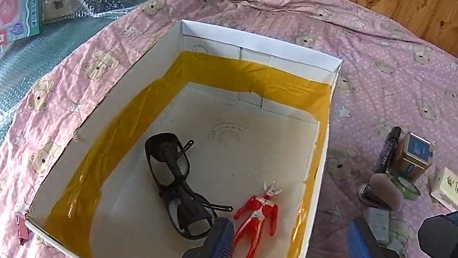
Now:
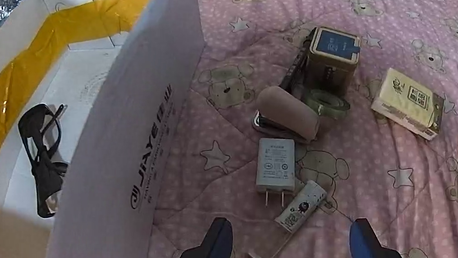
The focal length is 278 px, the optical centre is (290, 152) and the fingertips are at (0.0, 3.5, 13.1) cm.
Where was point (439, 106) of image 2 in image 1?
out of view
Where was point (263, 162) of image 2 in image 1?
[371, 223]
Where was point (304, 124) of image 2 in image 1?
[396, 201]
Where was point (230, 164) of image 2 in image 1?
[344, 221]
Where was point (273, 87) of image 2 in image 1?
[382, 175]
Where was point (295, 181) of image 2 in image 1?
[387, 238]
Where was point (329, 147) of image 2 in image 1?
[405, 218]
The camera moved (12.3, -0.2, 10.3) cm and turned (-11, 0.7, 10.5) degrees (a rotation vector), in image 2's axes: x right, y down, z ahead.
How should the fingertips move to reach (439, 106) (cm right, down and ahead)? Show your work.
In image 1: out of view, so can't triangulate
Depth by eye ≈ 26.3 cm
Right of the camera ≈ 15.9 cm
Down from the camera ≈ -4.8 cm
From the fingertips = (right, down, depth) - fingertips = (15.9, -4.8, 26.3) - (0.0, 3.5, 13.1) = (15.9, -8.3, 13.2) cm
Would the fingertips close on that exact spot? no
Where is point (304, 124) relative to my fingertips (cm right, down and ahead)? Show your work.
In image 1: (396, 201)
Lens distortion: too large to triangulate
Depth by eye ≈ 23.7 cm
Right of the camera = (x - centre x) × depth / focal length = (304 - 290) × 23.7 / 278 = 1.2 cm
Down from the camera = (y - centre y) × depth / focal length = (124 - 152) × 23.7 / 278 = -2.4 cm
From the fingertips = (right, down, depth) - fingertips = (1.2, -2.4, 23.7) - (0.0, 3.5, 13.1) = (1.2, -5.9, 10.6) cm
Would the fingertips close on that exact spot? no
